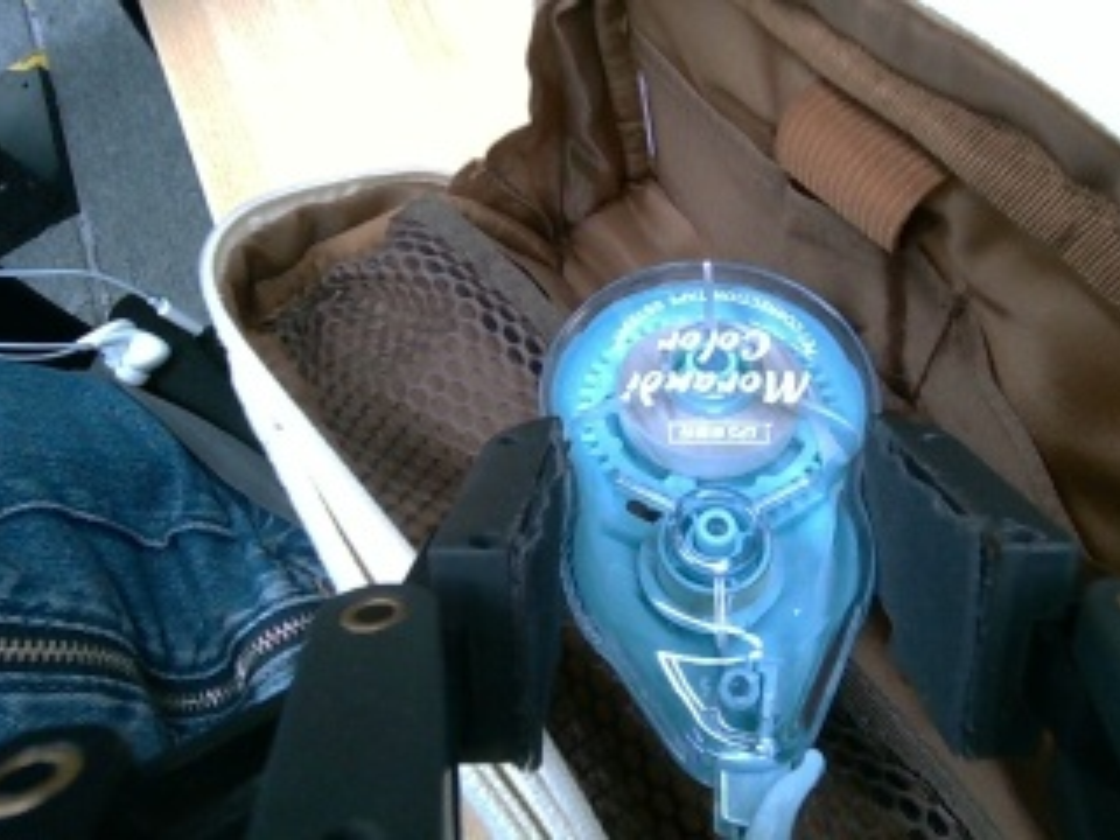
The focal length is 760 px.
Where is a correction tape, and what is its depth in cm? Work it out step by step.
Location: (708, 390)
Edge pixels: (708, 264), (708, 785)
Size in the image = 785 - 264 = 521 px
Real size ≈ 6.3 cm
Depth = focal length * real size / size in the image = 760 * 6.3 / 521 = 9.2 cm
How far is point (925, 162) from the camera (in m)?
0.10
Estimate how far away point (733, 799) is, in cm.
7.6
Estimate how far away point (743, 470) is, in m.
0.09
